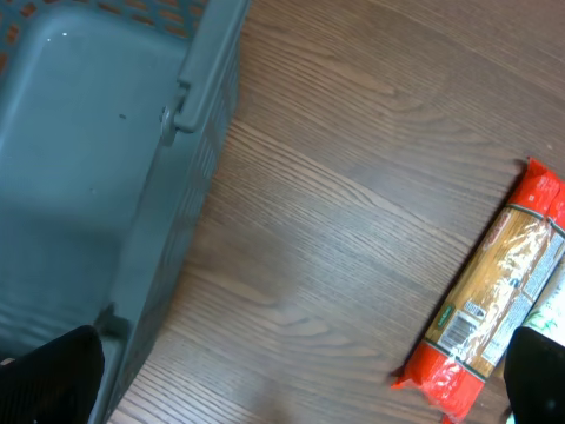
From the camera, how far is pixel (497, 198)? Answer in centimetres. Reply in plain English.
From the lens, pixel (497, 198) is about 44.3 centimetres away.
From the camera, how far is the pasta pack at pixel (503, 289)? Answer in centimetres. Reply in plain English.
From the lens, the pasta pack at pixel (503, 289) is about 39.7 centimetres away.
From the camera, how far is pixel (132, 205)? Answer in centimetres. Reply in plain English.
From the lens, pixel (132, 205) is about 41.1 centimetres away.
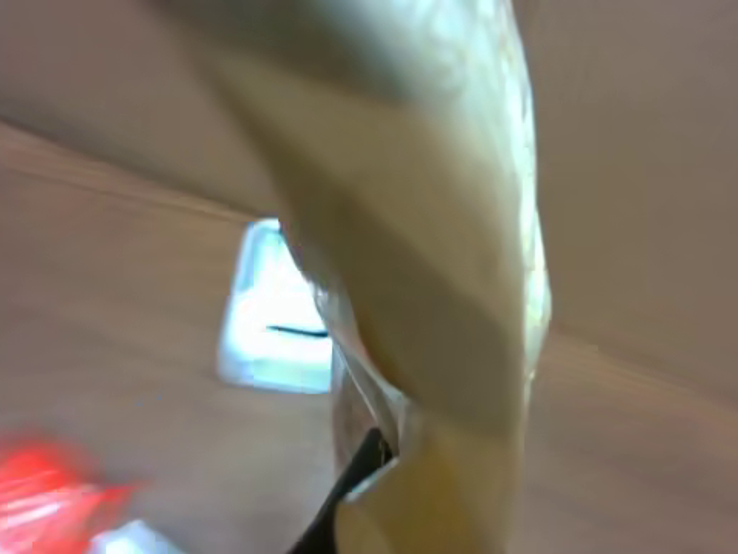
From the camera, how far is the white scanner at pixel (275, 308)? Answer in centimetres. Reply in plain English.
From the lens, the white scanner at pixel (275, 308) is about 38.8 centimetres away.
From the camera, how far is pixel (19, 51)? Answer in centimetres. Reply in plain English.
From the lens, pixel (19, 51) is about 44.0 centimetres away.
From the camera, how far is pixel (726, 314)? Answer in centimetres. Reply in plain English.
From the lens, pixel (726, 314) is about 44.2 centimetres away.
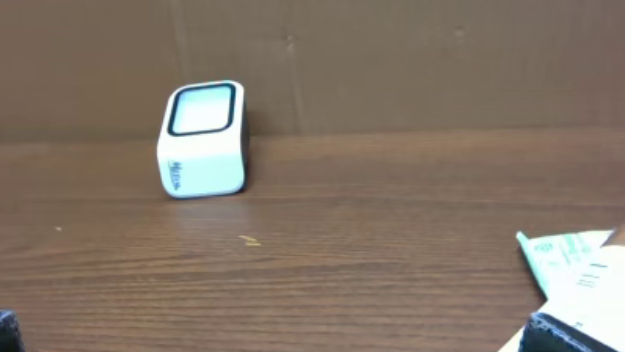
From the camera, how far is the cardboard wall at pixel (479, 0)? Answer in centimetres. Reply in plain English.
From the lens, the cardboard wall at pixel (479, 0) is about 55.1 centimetres away.
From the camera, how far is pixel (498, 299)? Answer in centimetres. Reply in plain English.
From the lens, pixel (498, 299) is about 36.7 centimetres away.
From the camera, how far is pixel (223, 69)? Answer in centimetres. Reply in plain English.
From the lens, pixel (223, 69) is about 65.1 centimetres away.
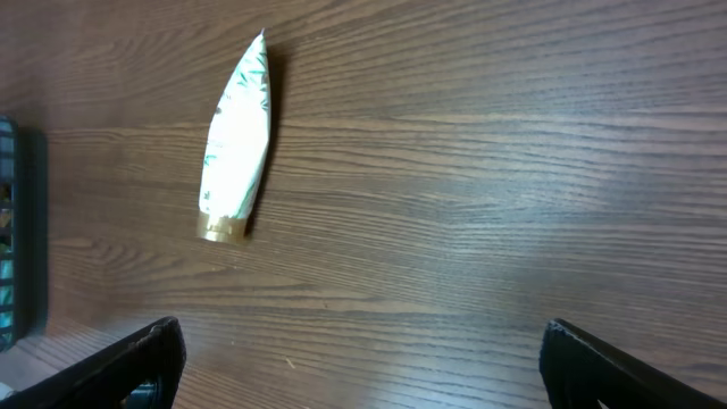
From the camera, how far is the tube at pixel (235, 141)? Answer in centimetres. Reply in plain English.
From the lens, the tube at pixel (235, 141) is about 36.3 centimetres away.
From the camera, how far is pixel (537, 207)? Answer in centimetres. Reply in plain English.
From the lens, pixel (537, 207) is about 28.1 centimetres away.
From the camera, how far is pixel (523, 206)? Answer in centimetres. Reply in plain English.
From the lens, pixel (523, 206) is about 28.5 centimetres away.
